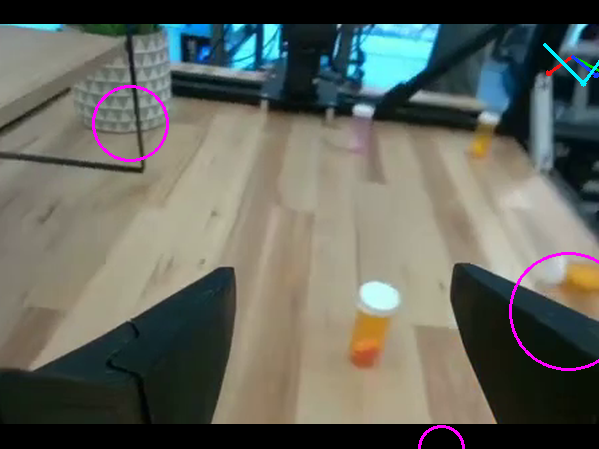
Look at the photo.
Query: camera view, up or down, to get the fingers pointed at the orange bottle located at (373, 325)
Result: Down
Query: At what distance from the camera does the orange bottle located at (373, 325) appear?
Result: 28.7 cm
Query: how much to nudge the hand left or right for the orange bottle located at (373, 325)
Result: Right by 3.5 cm
